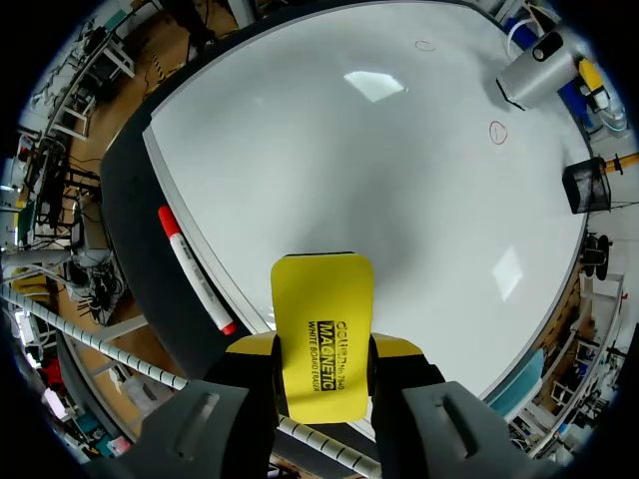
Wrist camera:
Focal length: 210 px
i need the depth for the point at <407, 207>
[cm] No need to be exact.

17 cm

From the camera's point of view, which is nearer: the point at <215, 295> or the point at <357, 328>?

the point at <357, 328>

Is the eraser seen at <322, 310> set back farther from the camera than the point at <228, 239>? True or false?

false

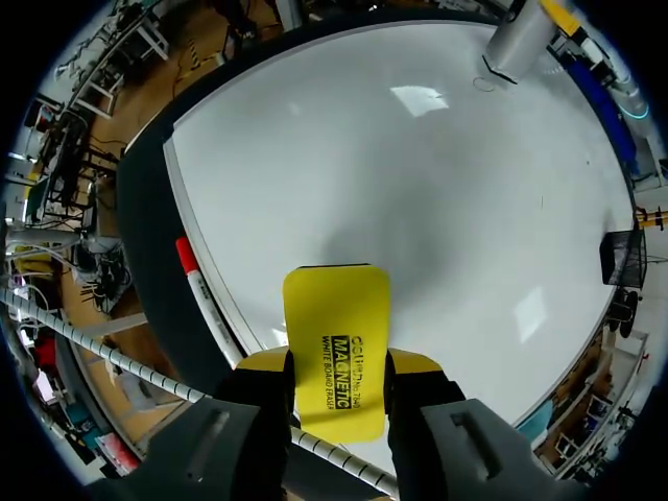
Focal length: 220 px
i need the depth for the marker seen at <204, 303>
[cm] No need to be exact.

17 cm

From the camera's point of view, which is nearer: the point at <358, 201> or the eraser seen at <335, 314>?

the eraser seen at <335, 314>

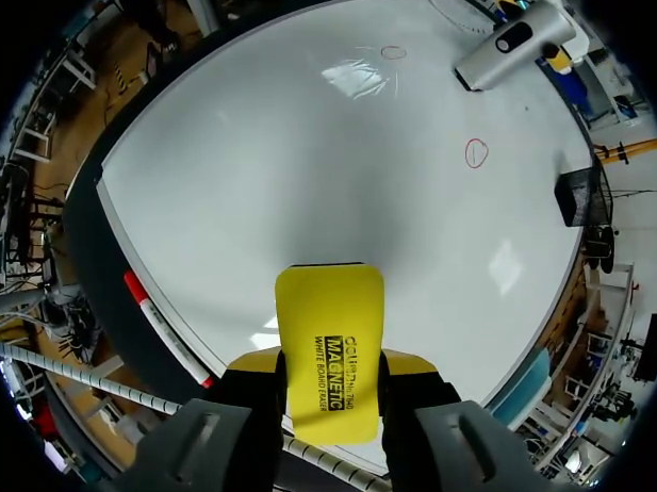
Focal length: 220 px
i need the depth for the yellow eraser seen at <329, 345>
[cm] No need to be exact.

9 cm

